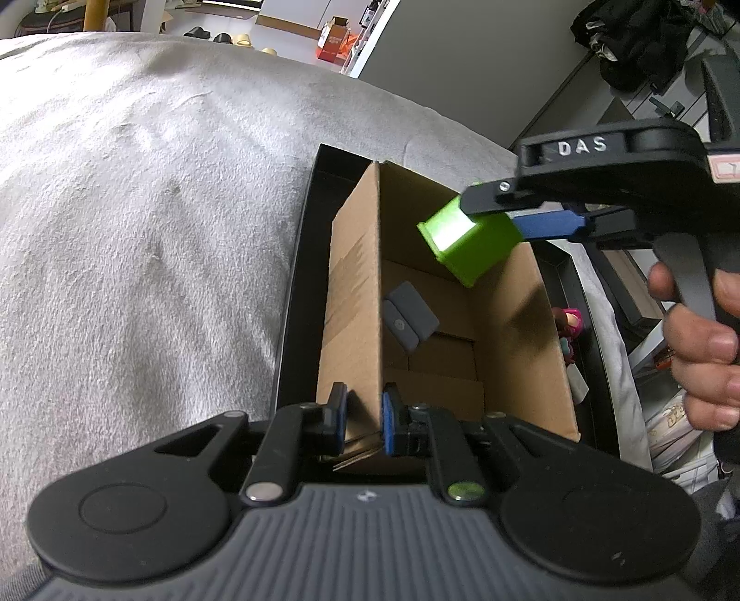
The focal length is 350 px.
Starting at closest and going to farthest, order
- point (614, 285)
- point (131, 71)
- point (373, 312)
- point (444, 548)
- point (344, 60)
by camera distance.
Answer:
point (444, 548), point (373, 312), point (131, 71), point (614, 285), point (344, 60)

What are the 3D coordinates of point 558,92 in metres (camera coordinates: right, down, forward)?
(0.990, -1.116, 1.310)

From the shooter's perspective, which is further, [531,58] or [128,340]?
[531,58]

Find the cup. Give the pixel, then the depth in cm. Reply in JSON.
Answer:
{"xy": [467, 244], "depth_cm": 18.6}

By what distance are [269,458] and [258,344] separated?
0.575ft

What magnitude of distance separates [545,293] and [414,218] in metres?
0.124

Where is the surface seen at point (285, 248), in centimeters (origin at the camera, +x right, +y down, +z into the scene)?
(-6.9, -5.2, 28.4)

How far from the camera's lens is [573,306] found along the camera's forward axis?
1.468 ft

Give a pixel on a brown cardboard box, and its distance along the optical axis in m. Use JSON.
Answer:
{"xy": [356, 287], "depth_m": 0.193}

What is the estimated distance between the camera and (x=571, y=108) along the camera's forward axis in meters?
1.244

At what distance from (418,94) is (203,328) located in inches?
64.60

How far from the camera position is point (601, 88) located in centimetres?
104.9

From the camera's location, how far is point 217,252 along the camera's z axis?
255 millimetres

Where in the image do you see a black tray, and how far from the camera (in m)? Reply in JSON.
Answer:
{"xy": [296, 296], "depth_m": 0.250}

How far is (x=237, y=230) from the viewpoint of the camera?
10.76 inches

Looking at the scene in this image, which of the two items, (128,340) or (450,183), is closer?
(128,340)

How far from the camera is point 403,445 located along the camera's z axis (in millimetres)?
100

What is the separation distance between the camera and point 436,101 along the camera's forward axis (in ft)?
4.753

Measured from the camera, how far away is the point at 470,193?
7.14 inches

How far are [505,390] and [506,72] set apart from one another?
1.674 m
